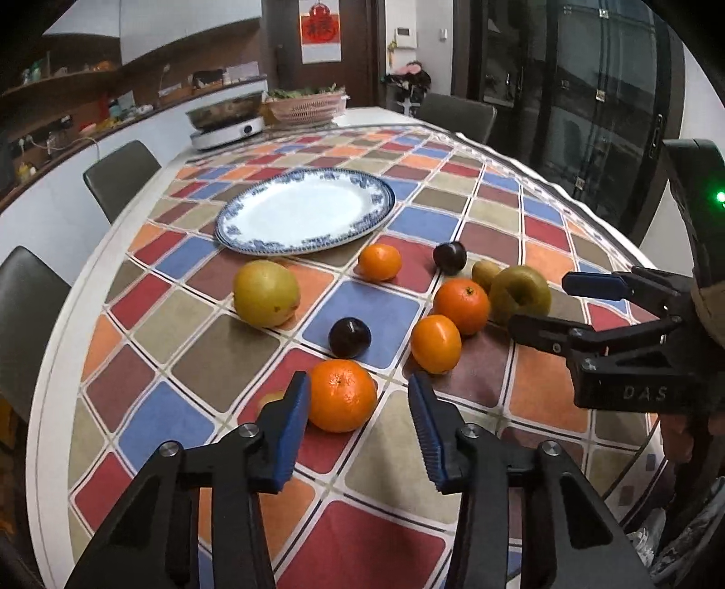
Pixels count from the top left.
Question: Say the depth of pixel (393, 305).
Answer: About 21.2 cm.

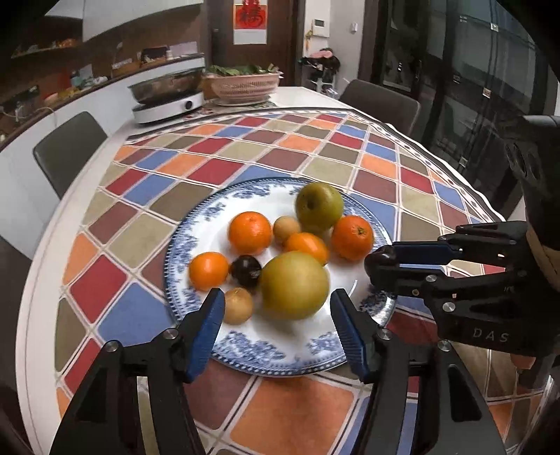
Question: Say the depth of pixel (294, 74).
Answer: About 173.9 cm.

